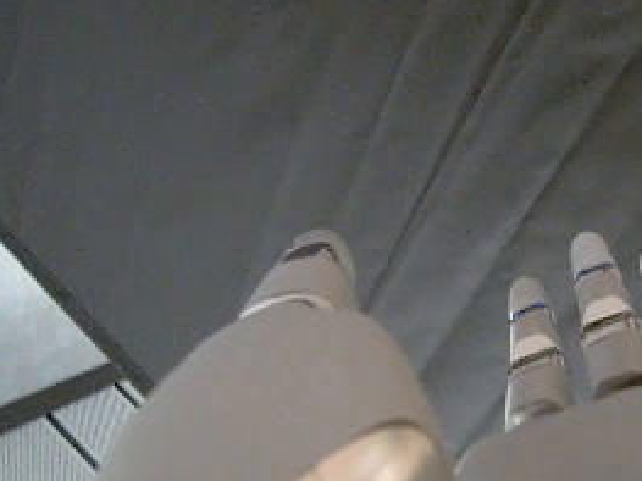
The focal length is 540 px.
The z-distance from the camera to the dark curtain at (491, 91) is 51.4 cm.
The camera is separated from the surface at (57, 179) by 96.5 cm.
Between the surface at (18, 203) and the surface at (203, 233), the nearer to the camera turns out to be the surface at (203, 233).
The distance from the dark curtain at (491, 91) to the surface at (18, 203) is 82.8 cm.
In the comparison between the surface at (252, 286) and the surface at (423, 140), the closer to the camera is the surface at (423, 140).
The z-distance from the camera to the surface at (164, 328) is 85.1 cm.
